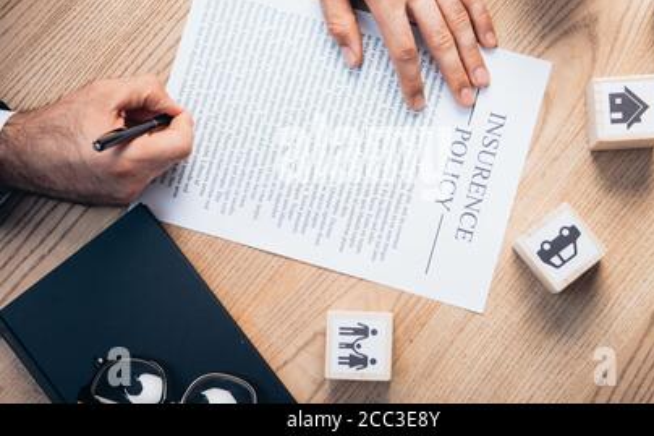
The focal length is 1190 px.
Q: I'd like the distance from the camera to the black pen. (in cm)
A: About 93.5 cm.
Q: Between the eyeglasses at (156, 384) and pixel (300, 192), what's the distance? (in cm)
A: About 19.2 cm.
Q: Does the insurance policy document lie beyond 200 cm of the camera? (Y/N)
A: N.
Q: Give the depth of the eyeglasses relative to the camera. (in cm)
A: About 94.0 cm.
